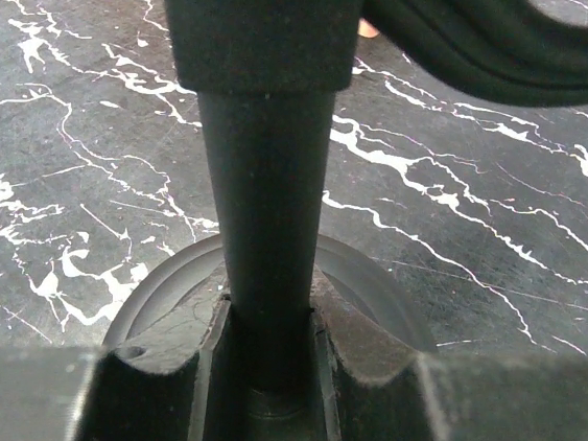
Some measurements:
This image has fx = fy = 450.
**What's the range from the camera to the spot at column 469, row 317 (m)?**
About 0.172 m.

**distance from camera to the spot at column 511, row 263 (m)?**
About 0.188 m.

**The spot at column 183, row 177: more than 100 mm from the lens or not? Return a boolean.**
True

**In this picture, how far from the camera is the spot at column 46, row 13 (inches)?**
About 11.3 in.

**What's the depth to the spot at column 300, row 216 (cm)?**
About 7.7 cm.

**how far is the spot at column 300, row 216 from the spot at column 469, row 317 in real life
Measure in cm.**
About 12.1 cm.

